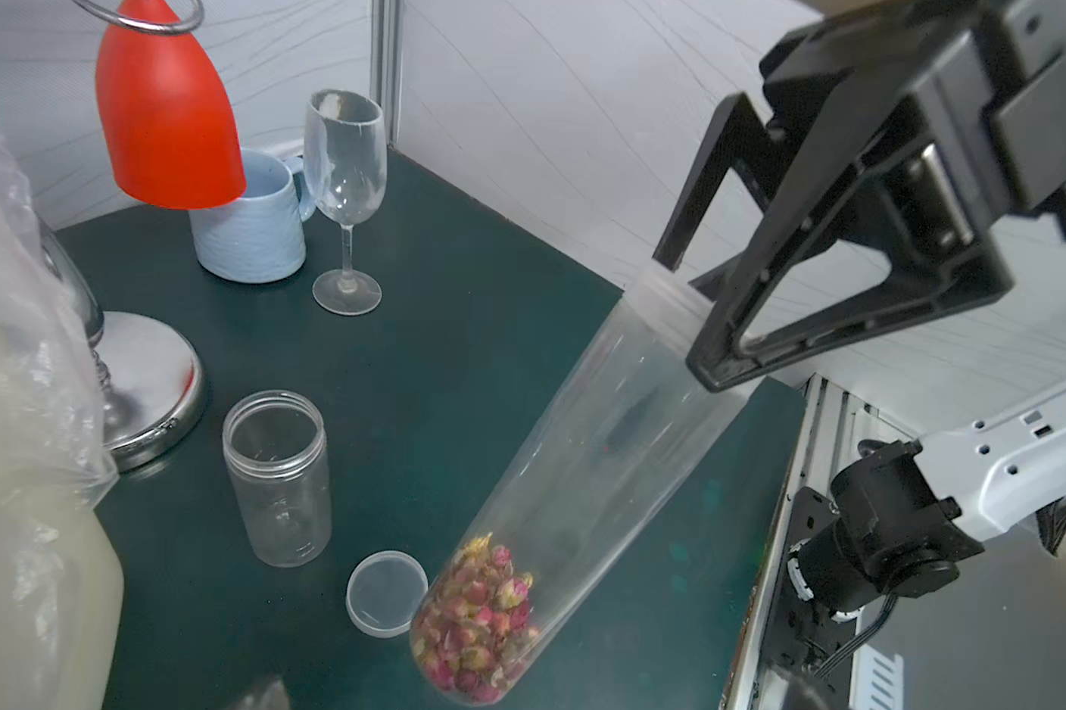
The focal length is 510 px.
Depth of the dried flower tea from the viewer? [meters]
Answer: 0.213 m.
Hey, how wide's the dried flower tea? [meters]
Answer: 0.048 m.
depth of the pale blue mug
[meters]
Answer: 0.474 m.
